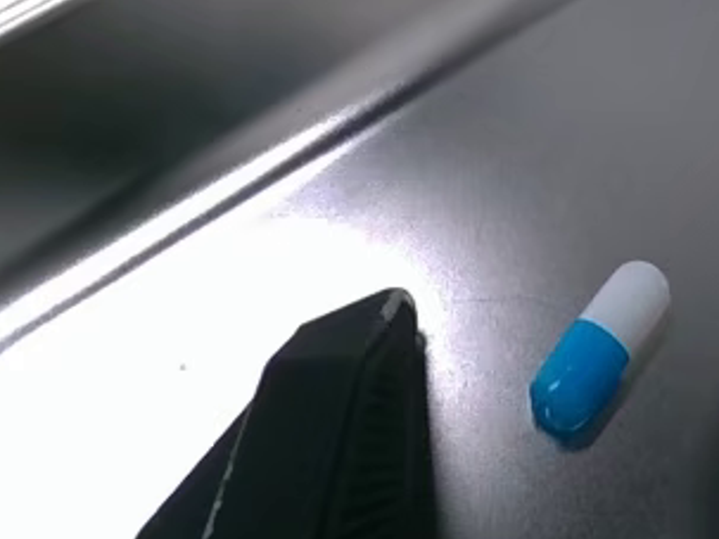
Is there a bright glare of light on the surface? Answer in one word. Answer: Yes
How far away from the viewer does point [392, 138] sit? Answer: Approx. 12 cm.
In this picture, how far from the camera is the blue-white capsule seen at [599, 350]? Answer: Approx. 10 cm.
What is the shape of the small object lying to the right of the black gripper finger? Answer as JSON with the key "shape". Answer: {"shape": "cylinder with rounded ends"}
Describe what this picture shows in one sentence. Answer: A blue and white capsule lies on a shiny grey surface to the right of a black gripper finger, with a bright glare on the left.
